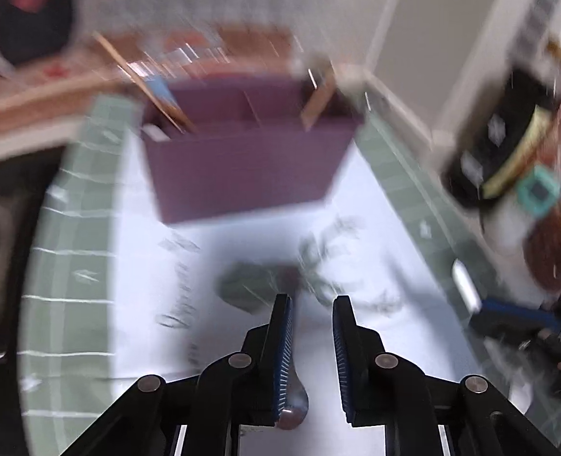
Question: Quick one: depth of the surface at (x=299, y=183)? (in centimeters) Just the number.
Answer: 28.4

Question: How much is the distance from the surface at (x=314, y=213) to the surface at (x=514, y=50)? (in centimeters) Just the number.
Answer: 35.5

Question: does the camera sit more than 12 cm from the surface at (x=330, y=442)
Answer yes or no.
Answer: yes

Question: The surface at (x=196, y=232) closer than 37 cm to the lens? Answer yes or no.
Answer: yes

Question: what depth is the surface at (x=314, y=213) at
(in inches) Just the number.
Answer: 12.1

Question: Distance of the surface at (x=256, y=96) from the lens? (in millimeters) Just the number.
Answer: 269

